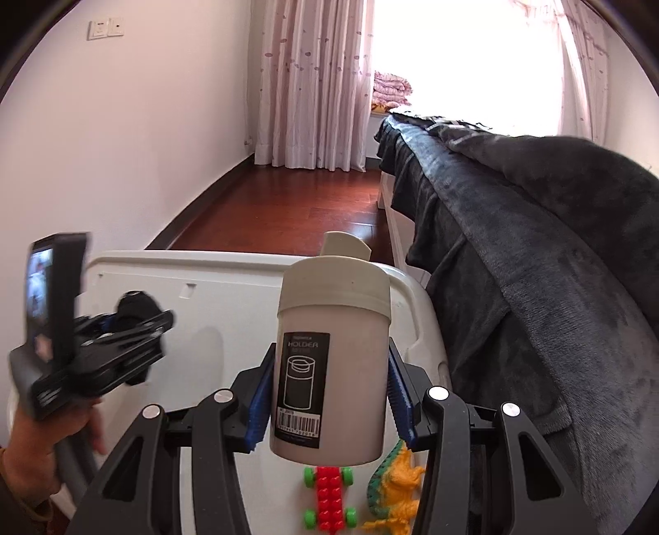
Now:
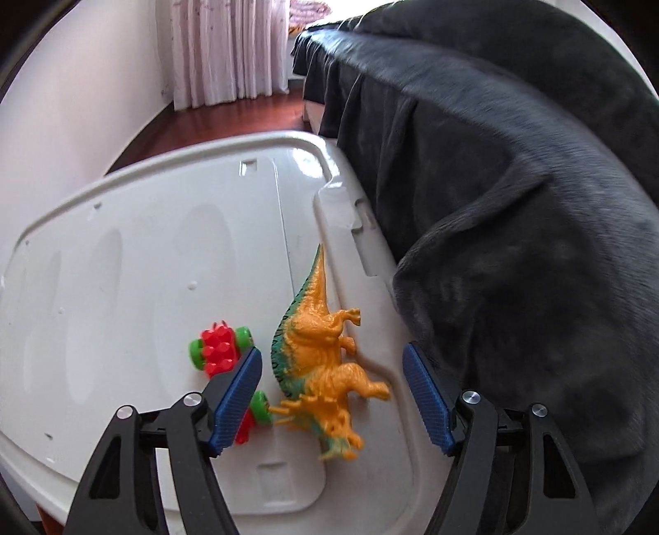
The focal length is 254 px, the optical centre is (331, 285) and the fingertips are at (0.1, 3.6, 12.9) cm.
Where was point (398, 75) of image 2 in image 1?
[500, 264]
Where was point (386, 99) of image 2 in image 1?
[485, 287]
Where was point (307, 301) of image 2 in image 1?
[399, 458]
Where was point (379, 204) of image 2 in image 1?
[457, 372]
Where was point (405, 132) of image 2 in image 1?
[494, 330]
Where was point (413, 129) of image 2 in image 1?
[500, 329]
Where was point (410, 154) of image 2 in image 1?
[492, 346]
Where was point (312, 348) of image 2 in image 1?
[399, 491]
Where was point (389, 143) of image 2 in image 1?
[479, 334]
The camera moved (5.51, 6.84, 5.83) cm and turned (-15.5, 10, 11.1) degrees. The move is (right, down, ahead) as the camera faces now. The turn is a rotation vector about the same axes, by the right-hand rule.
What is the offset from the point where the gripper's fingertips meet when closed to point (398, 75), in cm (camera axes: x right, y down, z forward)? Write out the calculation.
Same point in image 1: (500, 264)
Lens distortion: too large to triangulate
Depth: about 14.5 cm
Right of the camera: about 5.3 cm
Down from the camera: about -16.8 cm
Offset = (right, down, depth) - fingertips = (5.3, -16.8, 14.5) - (0.1, 3.6, 12.9) = (5.2, -20.4, 1.6) cm
Would closing now pinch that exact spot? no
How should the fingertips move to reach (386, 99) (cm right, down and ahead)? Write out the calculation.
Same point in image 1: (485, 287)
Lens distortion: too large to triangulate
Depth: about 16.0 cm
Right of the camera: about 4.4 cm
Down from the camera: about -14.9 cm
Offset = (right, down, depth) - fingertips = (4.4, -14.9, 16.0) - (0.1, 3.6, 12.9) = (4.3, -18.5, 3.1) cm
Would closing now pinch that exact spot? no
